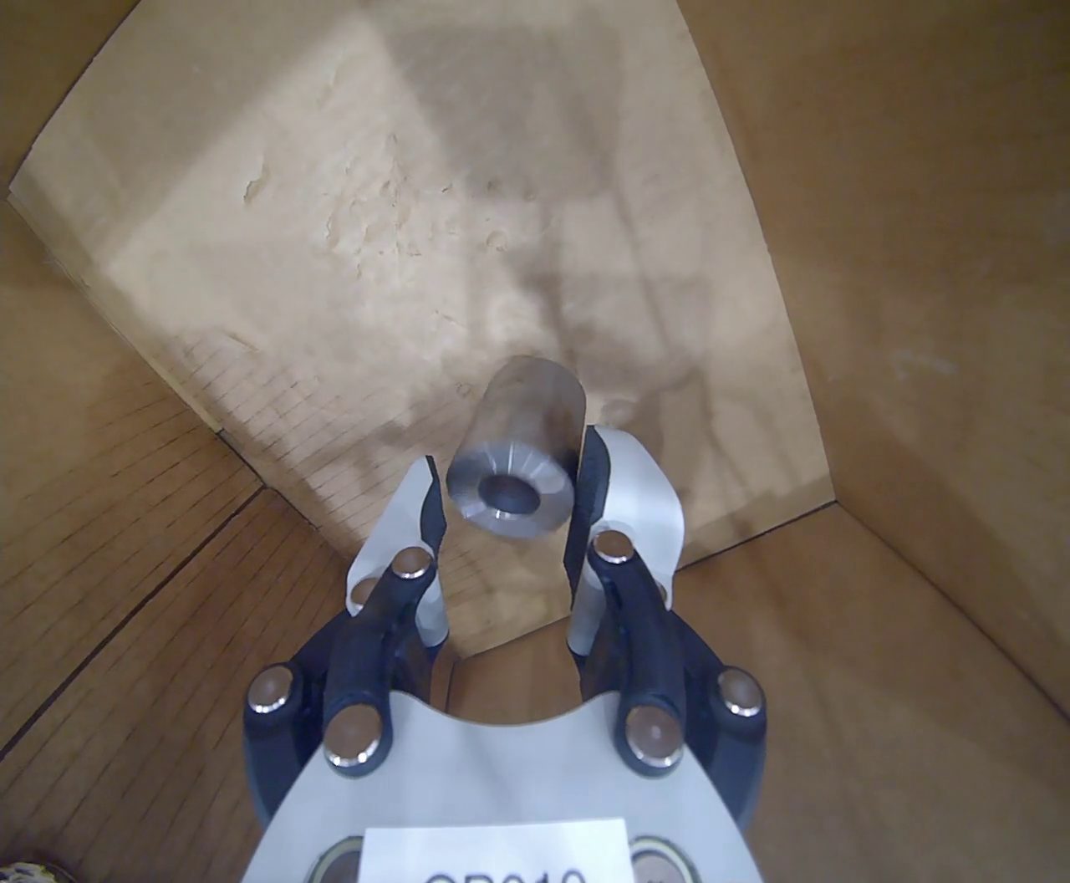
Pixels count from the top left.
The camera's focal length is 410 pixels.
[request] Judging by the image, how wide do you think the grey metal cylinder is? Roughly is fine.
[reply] 3 centimetres
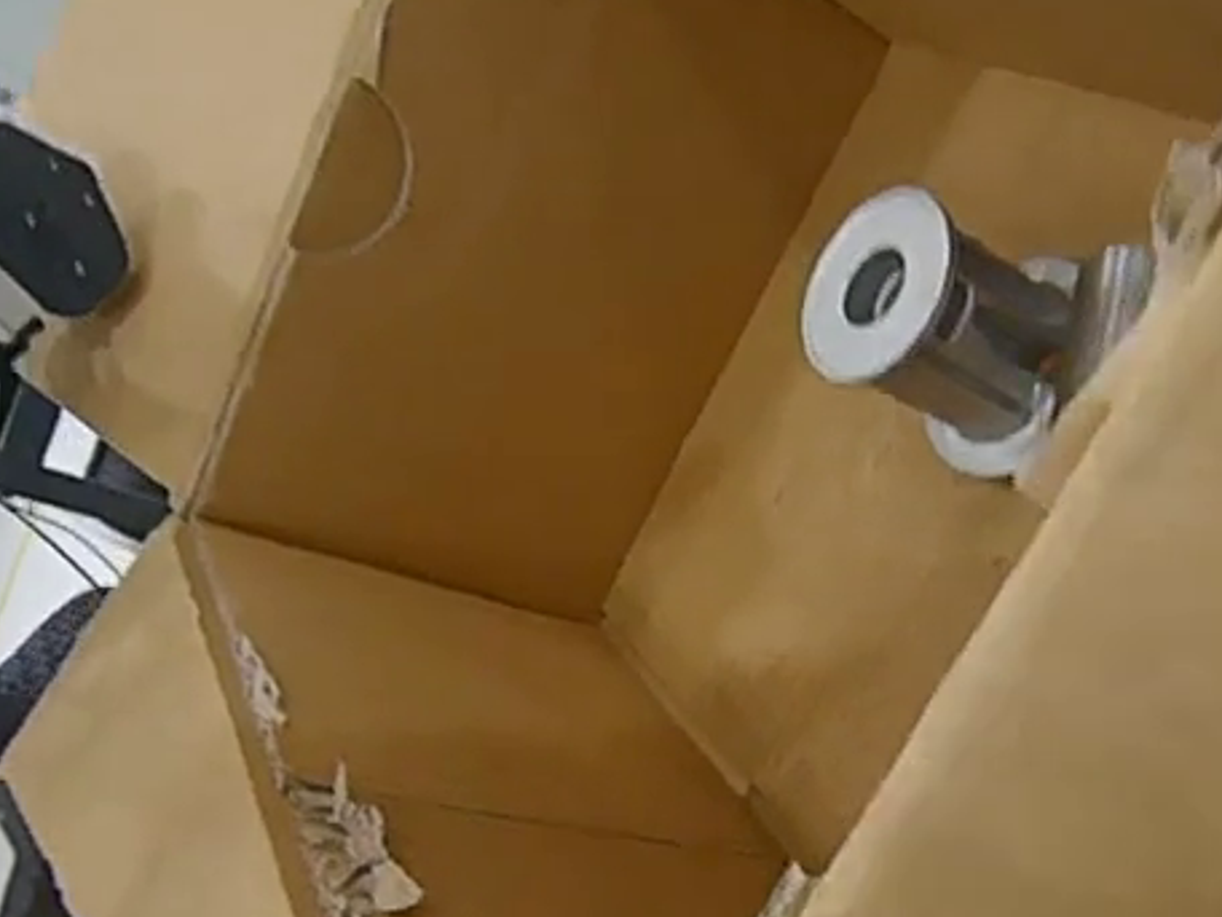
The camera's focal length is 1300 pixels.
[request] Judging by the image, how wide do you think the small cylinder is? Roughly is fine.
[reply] 4 centimetres
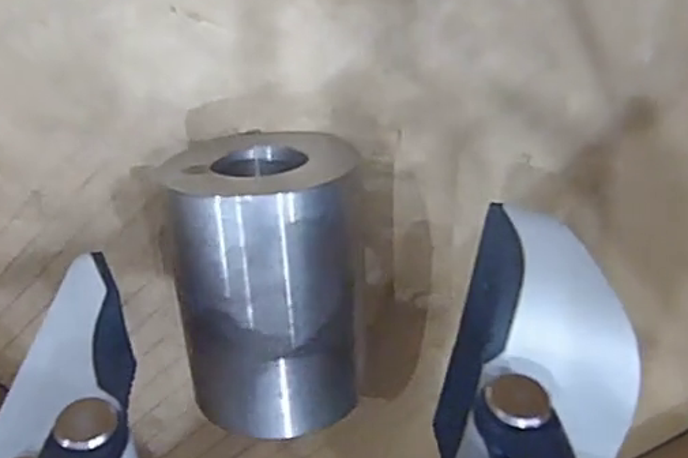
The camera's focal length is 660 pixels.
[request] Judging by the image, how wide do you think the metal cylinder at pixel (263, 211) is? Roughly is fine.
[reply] 3 centimetres
